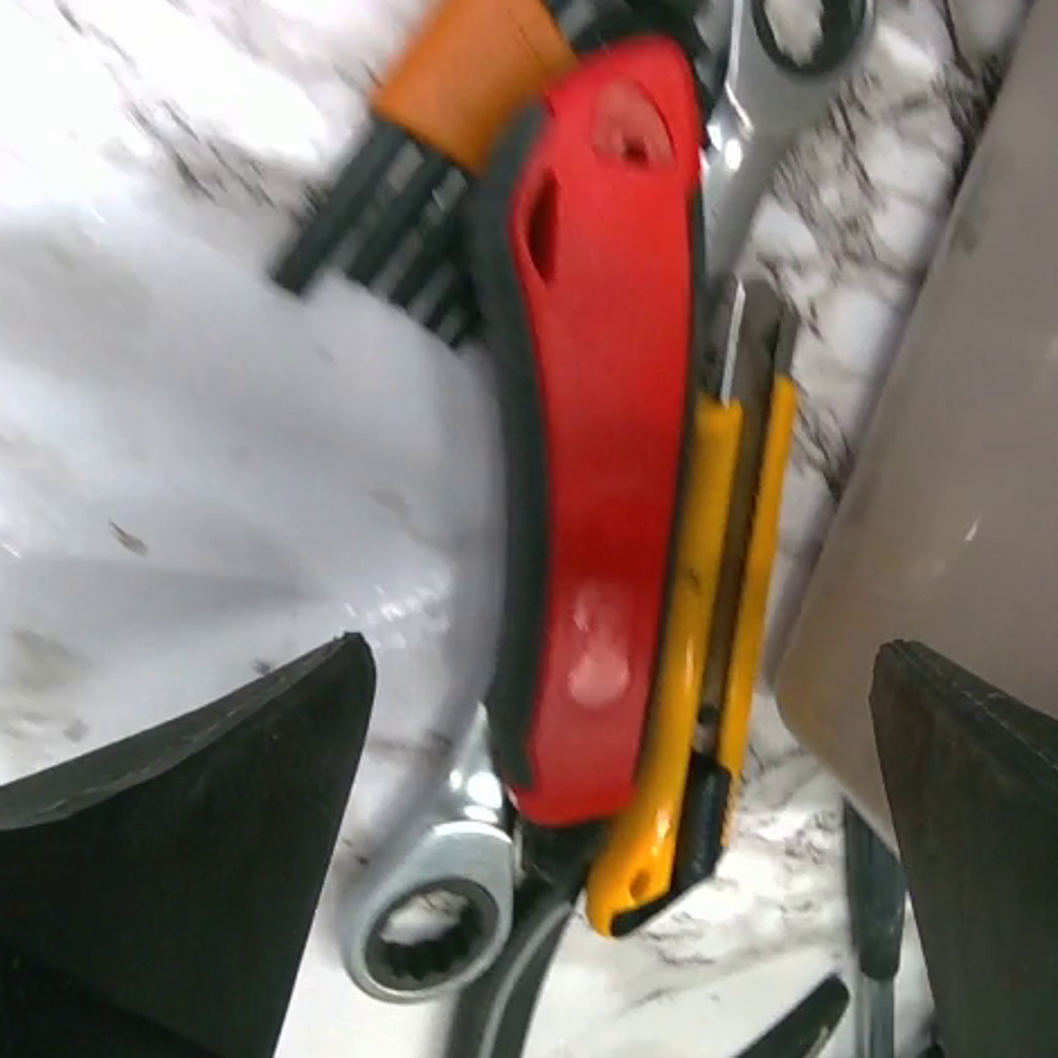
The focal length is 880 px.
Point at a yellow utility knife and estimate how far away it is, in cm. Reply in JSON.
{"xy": [665, 845], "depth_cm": 19.4}
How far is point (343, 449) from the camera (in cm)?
15.7
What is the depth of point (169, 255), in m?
0.136
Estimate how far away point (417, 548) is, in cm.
16.9
